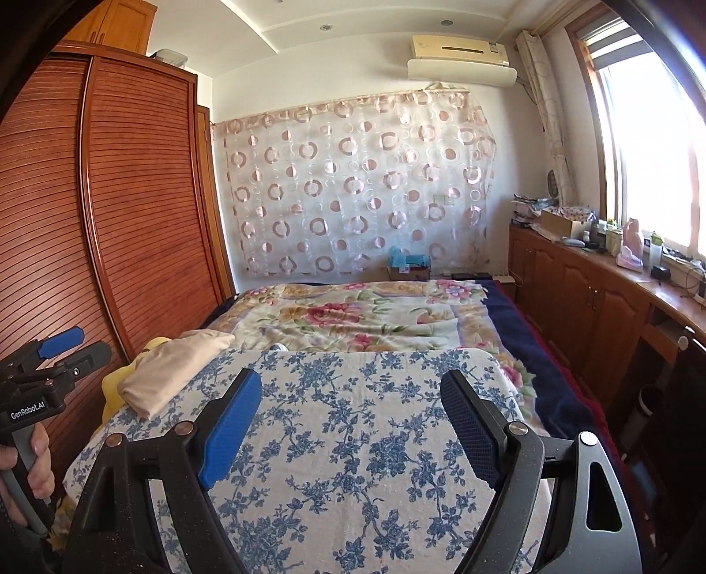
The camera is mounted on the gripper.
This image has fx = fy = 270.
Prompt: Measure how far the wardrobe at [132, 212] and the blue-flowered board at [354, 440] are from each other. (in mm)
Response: 1062 millimetres

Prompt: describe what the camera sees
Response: A bedroom with floral covers on the bed, a reddish-brown slatted wardrobe on the left, a long wooden cabinet under a window on the right, and gripper jaws in the foreground.

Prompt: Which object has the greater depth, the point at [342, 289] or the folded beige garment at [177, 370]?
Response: The point at [342, 289]

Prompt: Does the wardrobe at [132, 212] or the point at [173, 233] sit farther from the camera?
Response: The point at [173, 233]

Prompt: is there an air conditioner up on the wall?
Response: Yes, near the top right.

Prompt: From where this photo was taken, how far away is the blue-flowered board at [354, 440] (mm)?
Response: 270 millimetres

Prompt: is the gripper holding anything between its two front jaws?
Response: No, the front jaws are open and empty.

